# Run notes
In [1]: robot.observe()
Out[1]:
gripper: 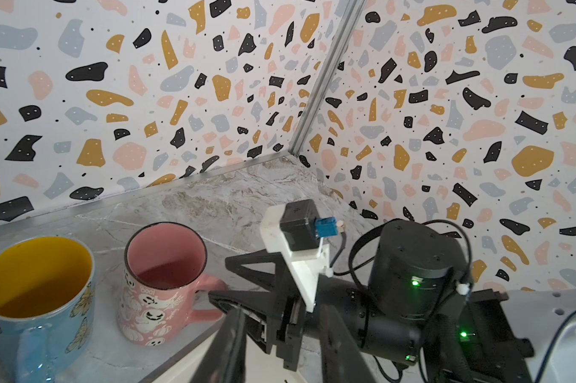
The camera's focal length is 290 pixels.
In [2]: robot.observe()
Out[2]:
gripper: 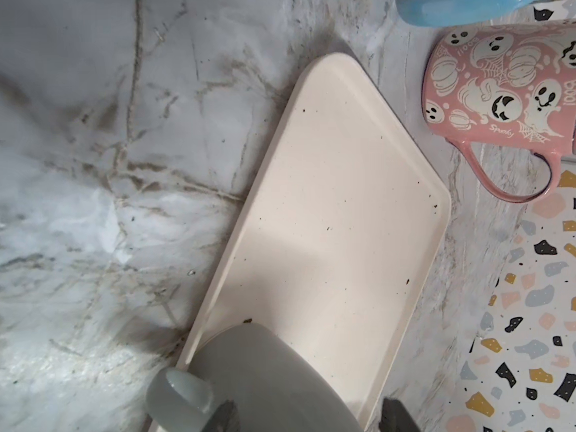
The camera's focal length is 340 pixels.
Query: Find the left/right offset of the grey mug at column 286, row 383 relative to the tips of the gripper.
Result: Left 13 millimetres
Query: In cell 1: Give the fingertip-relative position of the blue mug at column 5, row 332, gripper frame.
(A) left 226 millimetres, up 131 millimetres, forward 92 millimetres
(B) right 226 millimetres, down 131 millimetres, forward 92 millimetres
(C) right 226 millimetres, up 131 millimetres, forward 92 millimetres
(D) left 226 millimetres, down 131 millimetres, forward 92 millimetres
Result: (D) left 226 millimetres, down 131 millimetres, forward 92 millimetres
